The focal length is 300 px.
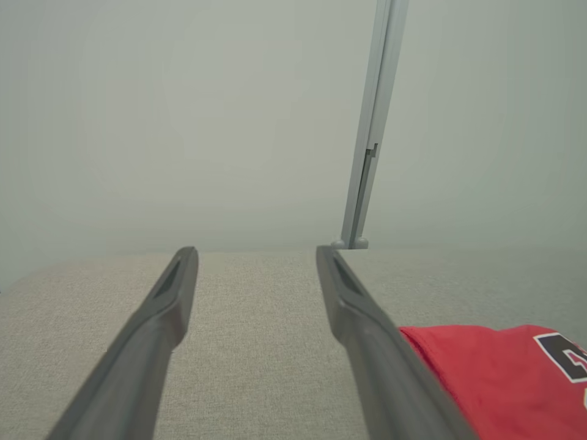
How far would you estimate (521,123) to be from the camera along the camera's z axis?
820 mm

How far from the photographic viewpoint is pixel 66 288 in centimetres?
38.2

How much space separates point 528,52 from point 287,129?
60.4cm

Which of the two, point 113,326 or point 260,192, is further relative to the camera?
point 260,192

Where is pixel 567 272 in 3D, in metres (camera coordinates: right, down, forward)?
(0.458, 0.088, 0.521)

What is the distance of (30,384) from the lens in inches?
9.47

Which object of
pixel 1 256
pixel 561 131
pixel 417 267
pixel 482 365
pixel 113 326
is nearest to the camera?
pixel 482 365

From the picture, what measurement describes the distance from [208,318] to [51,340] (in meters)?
0.17

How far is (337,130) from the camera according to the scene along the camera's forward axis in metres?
0.74

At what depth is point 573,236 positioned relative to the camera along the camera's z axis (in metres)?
1.00

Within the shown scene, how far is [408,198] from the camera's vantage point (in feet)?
2.81

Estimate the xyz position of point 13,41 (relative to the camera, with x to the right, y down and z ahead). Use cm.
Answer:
(-56.0, -36.1, 53.5)

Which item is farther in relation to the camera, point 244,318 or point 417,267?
point 417,267

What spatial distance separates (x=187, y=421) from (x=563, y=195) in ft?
3.79

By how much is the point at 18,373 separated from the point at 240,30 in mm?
679

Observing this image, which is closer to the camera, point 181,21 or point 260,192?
point 181,21

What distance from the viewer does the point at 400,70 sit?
2.375 feet

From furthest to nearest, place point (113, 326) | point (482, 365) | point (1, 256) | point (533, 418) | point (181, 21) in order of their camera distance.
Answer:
point (1, 256), point (181, 21), point (113, 326), point (482, 365), point (533, 418)

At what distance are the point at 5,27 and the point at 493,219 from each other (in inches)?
50.53

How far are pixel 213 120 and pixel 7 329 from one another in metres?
0.54

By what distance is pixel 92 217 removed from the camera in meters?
0.70

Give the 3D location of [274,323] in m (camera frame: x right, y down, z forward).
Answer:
(-0.021, 0.119, 0.338)

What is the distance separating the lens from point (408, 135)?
0.79 metres
